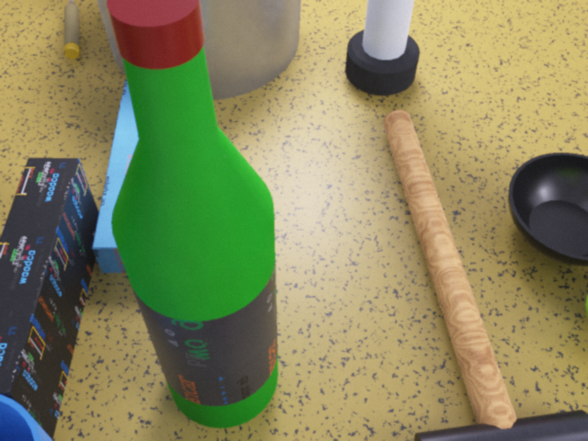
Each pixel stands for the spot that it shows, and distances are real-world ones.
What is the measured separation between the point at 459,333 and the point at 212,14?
1.061 feet

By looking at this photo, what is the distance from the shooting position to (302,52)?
0.66m

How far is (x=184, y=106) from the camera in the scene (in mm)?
232

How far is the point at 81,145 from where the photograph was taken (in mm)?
582

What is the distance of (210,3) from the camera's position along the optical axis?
0.53 m

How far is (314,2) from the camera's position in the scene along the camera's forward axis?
0.71 metres

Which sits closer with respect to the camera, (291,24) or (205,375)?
(205,375)

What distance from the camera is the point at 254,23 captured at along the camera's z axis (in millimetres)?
565

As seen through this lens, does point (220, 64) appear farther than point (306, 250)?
Yes

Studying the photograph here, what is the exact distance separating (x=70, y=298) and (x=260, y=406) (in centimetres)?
15.2

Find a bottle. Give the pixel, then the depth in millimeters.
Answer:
(194, 223), 267 millimeters

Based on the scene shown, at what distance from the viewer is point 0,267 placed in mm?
407

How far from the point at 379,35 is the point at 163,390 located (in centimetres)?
35.7

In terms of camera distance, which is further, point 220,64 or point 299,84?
point 299,84

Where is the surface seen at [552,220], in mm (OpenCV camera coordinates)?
(212, 0, 531)

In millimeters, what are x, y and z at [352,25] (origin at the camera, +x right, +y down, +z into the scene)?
(62, -208, 690)

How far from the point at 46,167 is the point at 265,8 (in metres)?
0.23

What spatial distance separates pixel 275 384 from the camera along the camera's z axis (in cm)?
43.8
